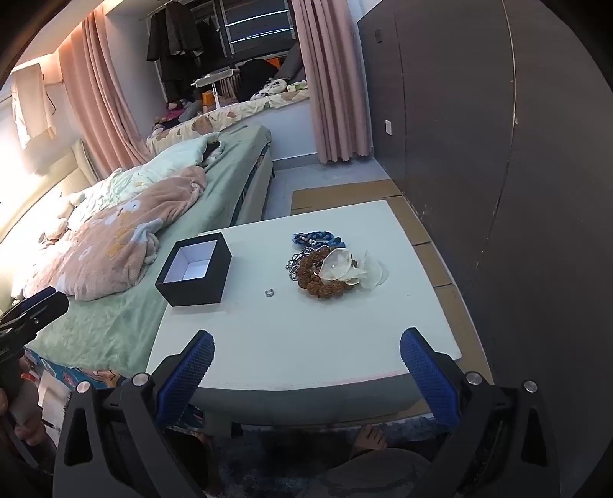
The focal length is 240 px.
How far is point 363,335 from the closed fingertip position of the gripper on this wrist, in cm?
18.0

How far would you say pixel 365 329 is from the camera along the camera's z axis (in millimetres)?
289

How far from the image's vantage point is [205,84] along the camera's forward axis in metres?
1.408

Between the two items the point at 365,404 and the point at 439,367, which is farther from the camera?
the point at 365,404

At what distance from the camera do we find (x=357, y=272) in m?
0.318

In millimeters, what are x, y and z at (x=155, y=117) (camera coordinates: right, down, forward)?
(-1639, -1582, 1803)

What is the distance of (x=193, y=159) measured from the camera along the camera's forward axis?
891mm

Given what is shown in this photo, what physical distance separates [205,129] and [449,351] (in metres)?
2.105

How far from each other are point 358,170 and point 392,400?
1.638m

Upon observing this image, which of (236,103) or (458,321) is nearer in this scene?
(458,321)

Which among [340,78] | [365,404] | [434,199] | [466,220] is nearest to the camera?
[365,404]

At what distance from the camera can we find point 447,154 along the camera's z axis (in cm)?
70.5

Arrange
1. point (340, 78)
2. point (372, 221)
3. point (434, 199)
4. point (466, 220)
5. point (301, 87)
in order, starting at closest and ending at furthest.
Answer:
point (372, 221)
point (466, 220)
point (434, 199)
point (340, 78)
point (301, 87)

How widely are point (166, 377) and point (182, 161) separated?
1.075 m

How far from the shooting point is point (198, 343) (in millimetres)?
94

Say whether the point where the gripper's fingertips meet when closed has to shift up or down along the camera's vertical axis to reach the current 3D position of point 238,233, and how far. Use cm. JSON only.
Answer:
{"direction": "up", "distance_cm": 10.2}

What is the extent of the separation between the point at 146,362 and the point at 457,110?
3.474ft

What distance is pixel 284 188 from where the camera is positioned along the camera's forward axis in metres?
1.647

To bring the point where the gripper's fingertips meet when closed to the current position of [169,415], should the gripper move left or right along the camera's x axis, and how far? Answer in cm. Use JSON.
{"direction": "left", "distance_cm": 4.8}

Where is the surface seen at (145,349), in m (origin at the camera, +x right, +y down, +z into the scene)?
(-0.281, 0.152, 0.321)

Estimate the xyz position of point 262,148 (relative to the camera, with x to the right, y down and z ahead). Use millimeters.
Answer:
(-291, -764, 1432)

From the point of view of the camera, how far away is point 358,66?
122.0cm

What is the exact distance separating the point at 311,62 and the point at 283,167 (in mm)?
951

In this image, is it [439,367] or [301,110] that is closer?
[439,367]

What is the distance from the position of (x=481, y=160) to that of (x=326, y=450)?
947 millimetres

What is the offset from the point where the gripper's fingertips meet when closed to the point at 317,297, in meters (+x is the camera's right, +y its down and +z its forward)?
(0.015, 0.015, 0.215)

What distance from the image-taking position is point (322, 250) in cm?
37.5
